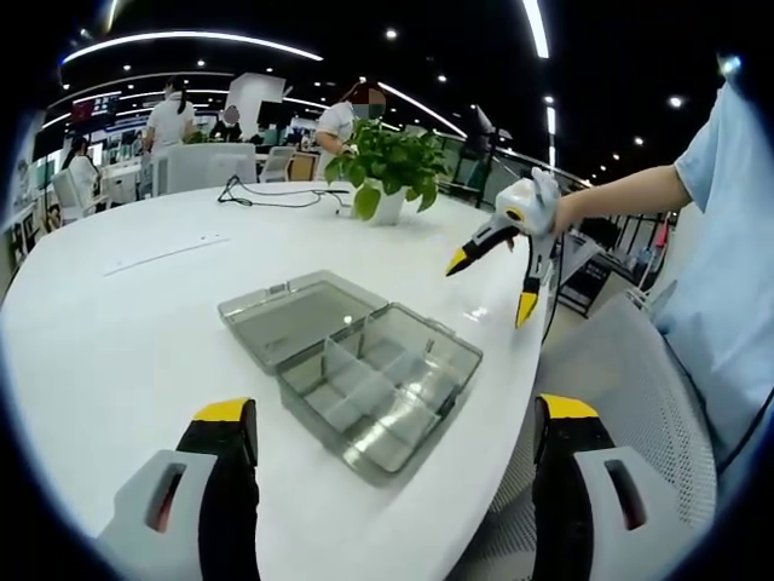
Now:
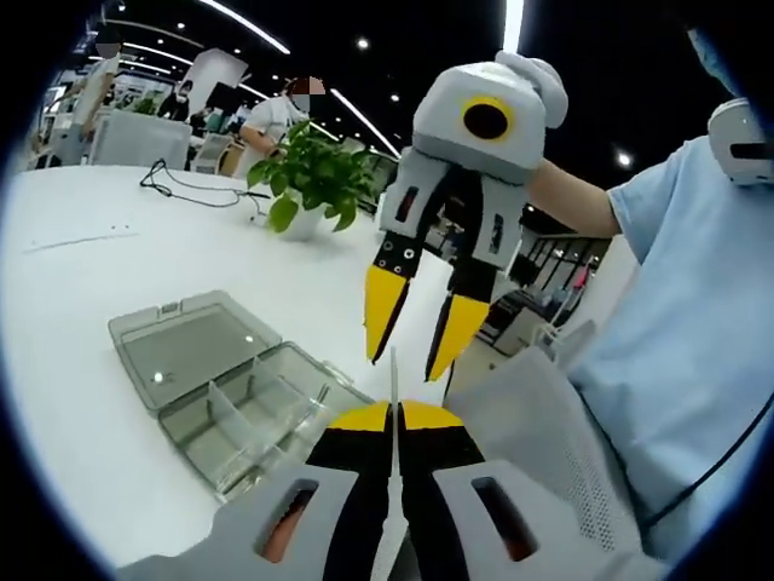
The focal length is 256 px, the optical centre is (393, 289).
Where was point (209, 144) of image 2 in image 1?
[273, 157]
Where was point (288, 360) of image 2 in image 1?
[395, 319]
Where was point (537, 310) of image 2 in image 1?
[625, 274]
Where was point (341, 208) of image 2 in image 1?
[422, 189]
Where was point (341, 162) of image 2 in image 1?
[411, 146]
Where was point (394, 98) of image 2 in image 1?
[442, 79]
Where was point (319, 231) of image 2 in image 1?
[405, 214]
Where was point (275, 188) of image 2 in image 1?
[354, 180]
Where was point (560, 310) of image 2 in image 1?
[646, 272]
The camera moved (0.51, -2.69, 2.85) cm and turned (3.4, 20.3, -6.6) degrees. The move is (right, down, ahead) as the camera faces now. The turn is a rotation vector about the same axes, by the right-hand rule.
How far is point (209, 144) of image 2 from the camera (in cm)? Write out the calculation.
In image 1: (273, 157)
Lens distortion: too large to triangulate
Estimated depth ≈ 182.0 cm
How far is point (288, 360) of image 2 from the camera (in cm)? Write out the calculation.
In image 1: (395, 319)
Lens distortion: too large to triangulate
Estimated depth ≈ 23.5 cm
